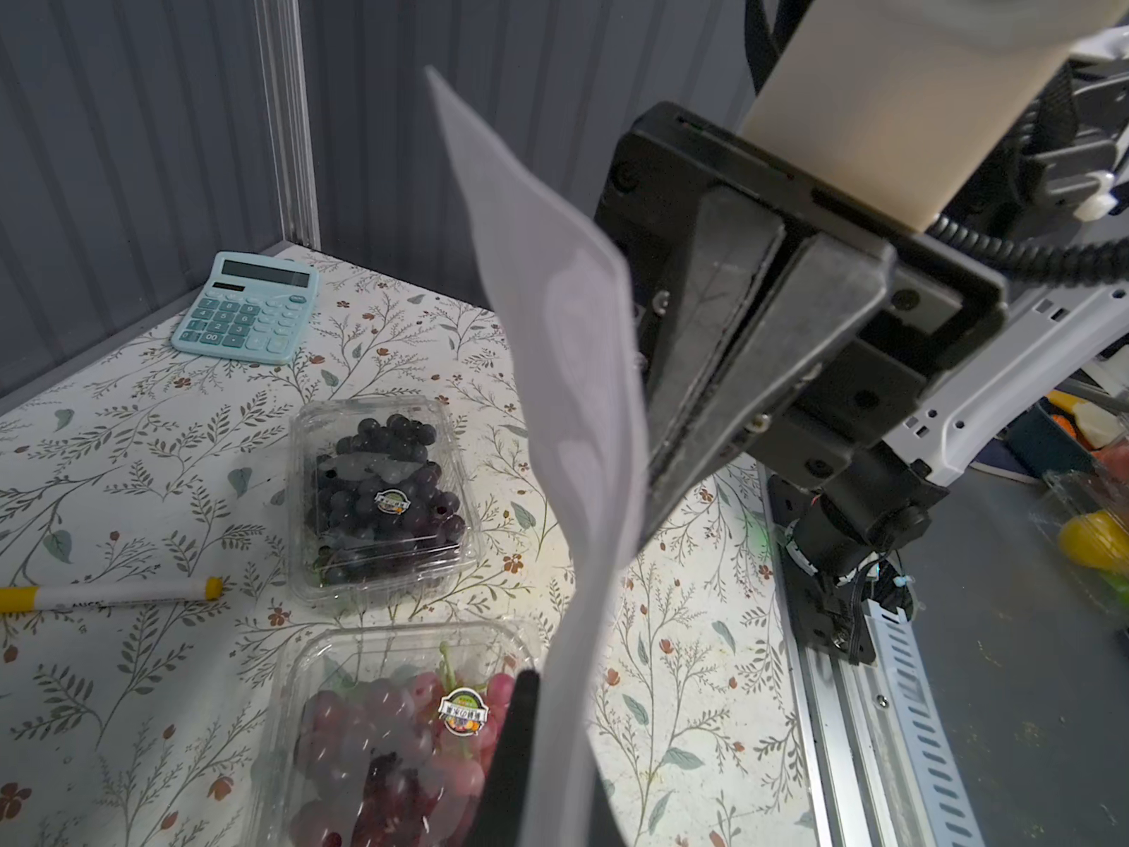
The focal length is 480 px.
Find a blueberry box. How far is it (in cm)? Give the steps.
Location: (377, 486)
Endpoints: (288, 505), (468, 493)
Apparent span = sqrt((468 - 288)^2 + (505 - 493)^2) = 180 px
Actual span ≈ 13.0 cm
Distance = focal length * actual span / apparent span = 480 * 13.0 / 180 = 34.7 cm
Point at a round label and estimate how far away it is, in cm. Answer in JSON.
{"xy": [461, 704], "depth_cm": 24.8}
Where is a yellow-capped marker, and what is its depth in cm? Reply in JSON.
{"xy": [47, 598], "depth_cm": 30.9}
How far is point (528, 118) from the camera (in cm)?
60.7
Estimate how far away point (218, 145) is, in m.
0.591
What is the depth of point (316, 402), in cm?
41.5
